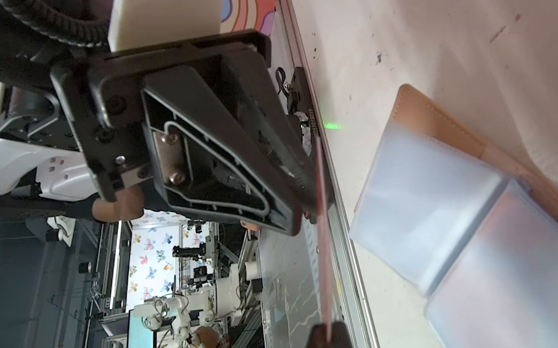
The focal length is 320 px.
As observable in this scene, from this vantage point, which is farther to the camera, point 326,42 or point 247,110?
point 326,42

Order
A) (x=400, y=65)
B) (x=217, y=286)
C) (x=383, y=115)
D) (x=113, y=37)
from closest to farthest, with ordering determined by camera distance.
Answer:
1. (x=113, y=37)
2. (x=400, y=65)
3. (x=383, y=115)
4. (x=217, y=286)

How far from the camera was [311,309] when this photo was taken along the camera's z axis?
42.7 centimetres

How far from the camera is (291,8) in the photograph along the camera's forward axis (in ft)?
1.628

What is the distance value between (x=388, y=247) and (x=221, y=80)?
0.457 ft

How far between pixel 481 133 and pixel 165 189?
15.9cm

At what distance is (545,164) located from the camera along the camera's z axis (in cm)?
11.8

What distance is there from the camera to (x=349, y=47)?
0.974 feet

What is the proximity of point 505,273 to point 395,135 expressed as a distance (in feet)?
0.253

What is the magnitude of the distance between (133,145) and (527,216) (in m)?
0.181

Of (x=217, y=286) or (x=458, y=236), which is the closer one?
(x=458, y=236)

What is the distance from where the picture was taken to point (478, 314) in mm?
144

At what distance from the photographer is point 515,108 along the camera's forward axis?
5.14 inches

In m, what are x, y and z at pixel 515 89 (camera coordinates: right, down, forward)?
(0.109, -0.037, 0.130)

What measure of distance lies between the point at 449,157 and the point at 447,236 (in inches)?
1.66

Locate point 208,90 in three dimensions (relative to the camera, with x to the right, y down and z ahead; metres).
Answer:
(-0.028, -0.033, 0.139)

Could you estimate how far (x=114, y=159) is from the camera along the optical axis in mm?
167

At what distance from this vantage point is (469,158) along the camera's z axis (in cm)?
14.4

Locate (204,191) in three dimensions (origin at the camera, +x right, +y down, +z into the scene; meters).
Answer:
(-0.034, 0.007, 0.161)

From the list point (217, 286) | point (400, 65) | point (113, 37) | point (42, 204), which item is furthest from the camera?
point (217, 286)

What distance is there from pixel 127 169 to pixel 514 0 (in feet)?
0.655

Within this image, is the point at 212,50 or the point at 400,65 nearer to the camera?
the point at 212,50

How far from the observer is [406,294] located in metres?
0.224
